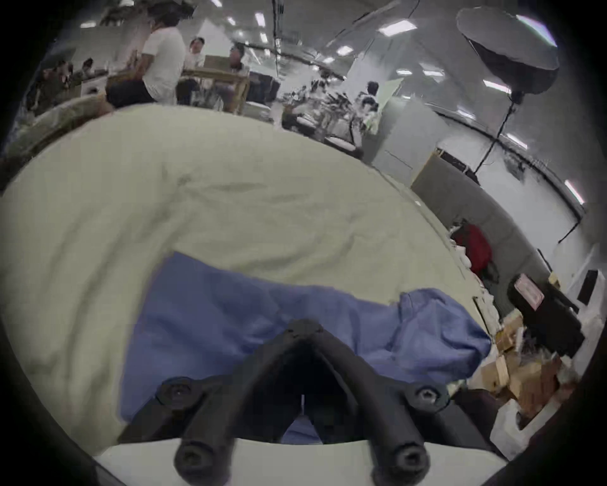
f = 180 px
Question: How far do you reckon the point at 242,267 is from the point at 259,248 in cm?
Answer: About 3.8 cm

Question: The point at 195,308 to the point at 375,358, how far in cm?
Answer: About 17.7 cm

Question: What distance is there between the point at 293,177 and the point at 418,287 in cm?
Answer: About 36.4 cm

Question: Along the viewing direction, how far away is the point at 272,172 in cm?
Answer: About 37.9 cm

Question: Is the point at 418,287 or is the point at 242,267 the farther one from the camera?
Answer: The point at 418,287

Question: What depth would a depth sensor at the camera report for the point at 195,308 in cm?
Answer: About 11.8 cm

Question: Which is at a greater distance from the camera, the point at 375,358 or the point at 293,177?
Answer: The point at 293,177

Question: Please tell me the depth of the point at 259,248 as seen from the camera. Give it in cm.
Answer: About 21.6 cm

